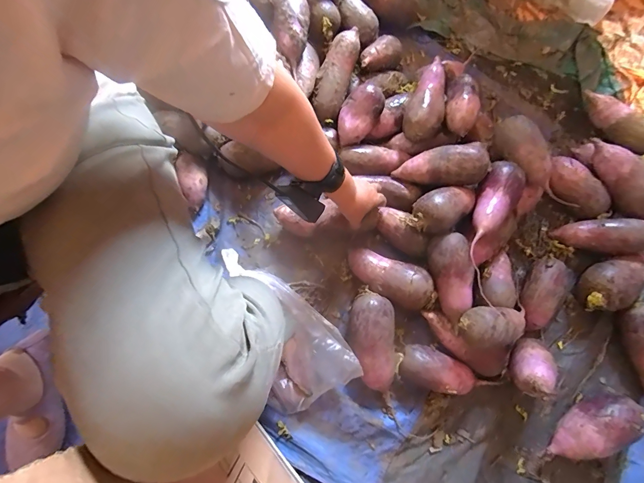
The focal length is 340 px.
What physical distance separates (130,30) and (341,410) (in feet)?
1.984

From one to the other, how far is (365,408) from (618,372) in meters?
0.485

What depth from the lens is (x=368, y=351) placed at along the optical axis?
0.562 m

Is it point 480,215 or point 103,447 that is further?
point 480,215

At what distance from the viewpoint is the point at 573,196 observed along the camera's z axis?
67.5cm

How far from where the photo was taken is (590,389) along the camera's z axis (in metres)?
0.619

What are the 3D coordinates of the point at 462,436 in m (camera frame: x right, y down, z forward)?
(0.244, 0.340, 0.587)

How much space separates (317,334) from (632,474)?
600 mm

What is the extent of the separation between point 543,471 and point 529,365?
0.727 ft

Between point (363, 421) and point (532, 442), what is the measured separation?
29.8 cm

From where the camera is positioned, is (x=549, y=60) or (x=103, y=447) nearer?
(x=103, y=447)

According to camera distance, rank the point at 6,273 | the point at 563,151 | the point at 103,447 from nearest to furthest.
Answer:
the point at 103,447
the point at 6,273
the point at 563,151

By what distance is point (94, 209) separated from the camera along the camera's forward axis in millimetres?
265

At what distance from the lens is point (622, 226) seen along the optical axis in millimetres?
624

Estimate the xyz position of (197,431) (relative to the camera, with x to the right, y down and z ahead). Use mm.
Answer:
(-70, 107, 190)

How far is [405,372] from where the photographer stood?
22.61 inches

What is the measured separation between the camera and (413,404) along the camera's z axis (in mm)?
596

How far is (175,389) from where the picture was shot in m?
0.189

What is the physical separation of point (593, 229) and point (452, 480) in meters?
0.521

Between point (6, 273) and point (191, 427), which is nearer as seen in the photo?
point (191, 427)

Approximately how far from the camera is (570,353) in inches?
25.05

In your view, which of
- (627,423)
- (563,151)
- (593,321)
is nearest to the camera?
(627,423)

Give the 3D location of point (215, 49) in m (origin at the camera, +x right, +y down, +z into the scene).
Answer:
(-0.069, -0.124, 0.218)
